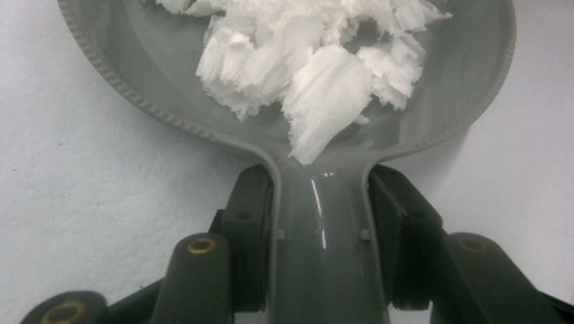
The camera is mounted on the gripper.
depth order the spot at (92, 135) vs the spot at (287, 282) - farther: spot at (92, 135)
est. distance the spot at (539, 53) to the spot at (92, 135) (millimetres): 223
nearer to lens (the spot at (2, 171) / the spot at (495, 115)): spot at (2, 171)
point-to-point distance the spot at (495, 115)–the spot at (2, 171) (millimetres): 204
